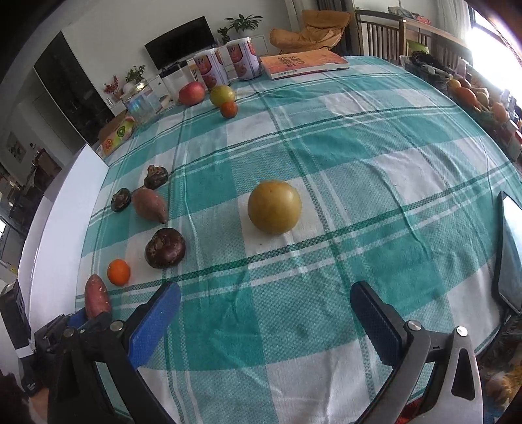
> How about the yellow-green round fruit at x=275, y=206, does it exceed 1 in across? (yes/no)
yes
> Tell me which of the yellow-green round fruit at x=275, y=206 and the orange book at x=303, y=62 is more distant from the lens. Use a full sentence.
Of the yellow-green round fruit at x=275, y=206 and the orange book at x=303, y=62, the one farther from the camera is the orange book.
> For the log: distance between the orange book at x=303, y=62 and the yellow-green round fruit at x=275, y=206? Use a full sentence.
The direct distance between the orange book at x=303, y=62 and the yellow-green round fruit at x=275, y=206 works out to 17.8 in.
